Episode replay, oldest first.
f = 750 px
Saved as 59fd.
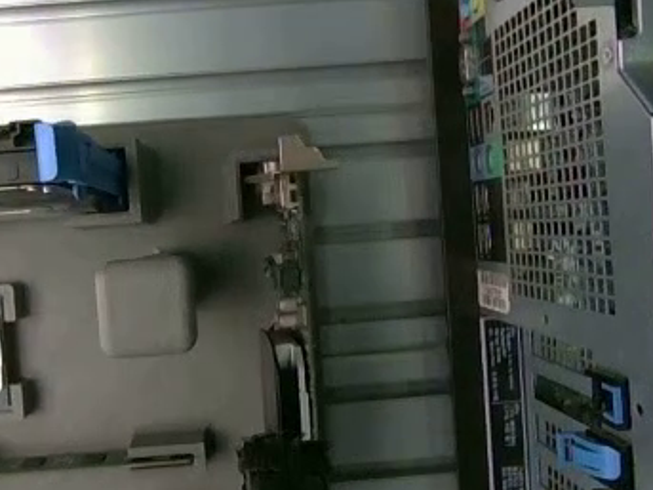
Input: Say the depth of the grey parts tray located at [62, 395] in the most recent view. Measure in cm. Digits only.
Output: 35.4
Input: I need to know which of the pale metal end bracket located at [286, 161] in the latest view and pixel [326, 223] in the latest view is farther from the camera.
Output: pixel [326, 223] in the latest view
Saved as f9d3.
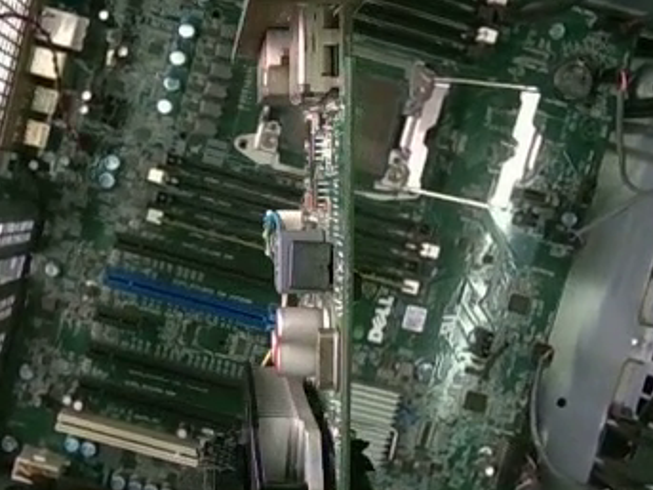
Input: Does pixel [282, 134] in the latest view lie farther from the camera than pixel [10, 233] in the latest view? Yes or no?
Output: yes
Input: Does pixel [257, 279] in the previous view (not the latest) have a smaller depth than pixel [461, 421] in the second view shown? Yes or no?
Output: yes
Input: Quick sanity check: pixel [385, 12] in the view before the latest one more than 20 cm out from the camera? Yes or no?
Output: yes
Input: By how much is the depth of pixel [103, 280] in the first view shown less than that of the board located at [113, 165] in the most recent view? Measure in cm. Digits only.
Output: 16.7
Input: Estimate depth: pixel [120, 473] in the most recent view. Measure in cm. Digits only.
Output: 40.2
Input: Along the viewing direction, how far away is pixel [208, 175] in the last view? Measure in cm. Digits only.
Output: 39.9
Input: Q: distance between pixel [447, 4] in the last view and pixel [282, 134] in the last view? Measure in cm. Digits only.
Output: 11.1
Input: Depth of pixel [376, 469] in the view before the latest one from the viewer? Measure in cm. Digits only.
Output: 38.1
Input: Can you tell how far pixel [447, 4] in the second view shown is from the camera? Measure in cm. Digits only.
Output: 40.7
